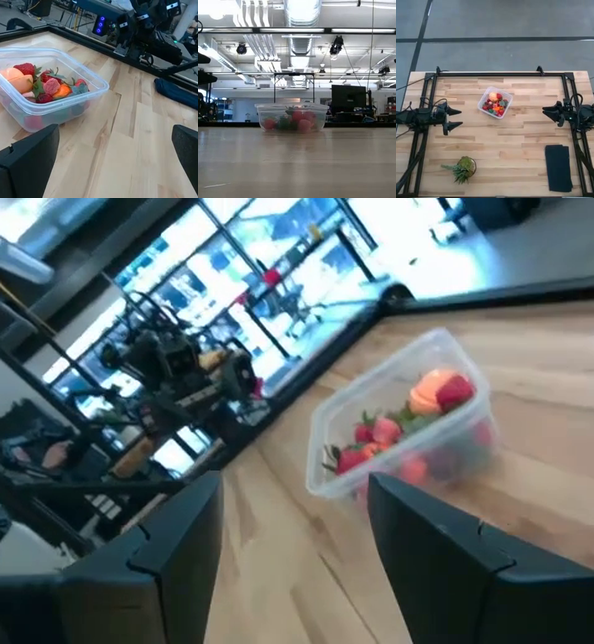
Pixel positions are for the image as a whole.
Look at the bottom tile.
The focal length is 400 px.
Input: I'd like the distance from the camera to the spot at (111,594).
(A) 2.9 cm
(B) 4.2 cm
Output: B
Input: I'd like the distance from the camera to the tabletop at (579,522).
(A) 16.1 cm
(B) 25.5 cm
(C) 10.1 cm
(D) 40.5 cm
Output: B
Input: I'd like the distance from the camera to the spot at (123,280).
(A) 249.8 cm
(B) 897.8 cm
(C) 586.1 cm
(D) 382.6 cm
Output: D
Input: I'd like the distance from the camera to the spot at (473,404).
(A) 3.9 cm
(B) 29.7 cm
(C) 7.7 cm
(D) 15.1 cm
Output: B
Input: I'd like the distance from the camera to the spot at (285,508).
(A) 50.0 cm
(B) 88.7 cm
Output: A
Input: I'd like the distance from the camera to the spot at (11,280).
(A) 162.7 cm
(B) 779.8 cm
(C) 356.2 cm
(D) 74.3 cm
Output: C
